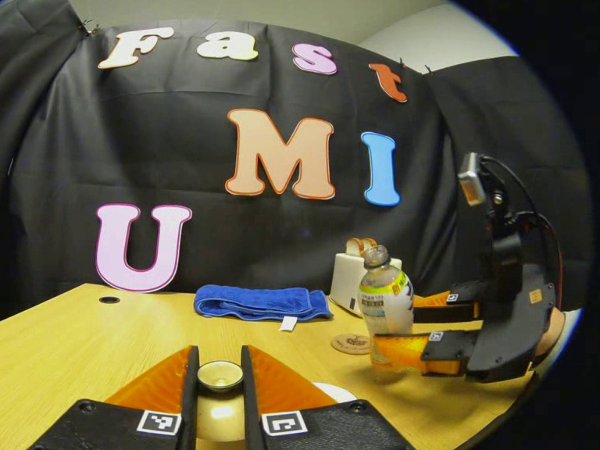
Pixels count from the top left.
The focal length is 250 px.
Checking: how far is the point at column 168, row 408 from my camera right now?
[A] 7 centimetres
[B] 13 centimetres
A
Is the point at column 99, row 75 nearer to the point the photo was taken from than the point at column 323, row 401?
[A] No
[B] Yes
A
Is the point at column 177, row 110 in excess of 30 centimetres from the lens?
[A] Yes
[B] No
A
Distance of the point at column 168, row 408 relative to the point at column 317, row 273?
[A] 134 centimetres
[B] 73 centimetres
B
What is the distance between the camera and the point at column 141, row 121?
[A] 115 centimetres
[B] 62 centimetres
B
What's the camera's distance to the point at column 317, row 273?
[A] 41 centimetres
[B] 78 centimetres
B
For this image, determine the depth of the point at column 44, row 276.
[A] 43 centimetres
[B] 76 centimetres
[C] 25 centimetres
A
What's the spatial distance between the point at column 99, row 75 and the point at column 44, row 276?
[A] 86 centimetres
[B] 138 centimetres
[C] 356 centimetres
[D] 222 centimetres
A
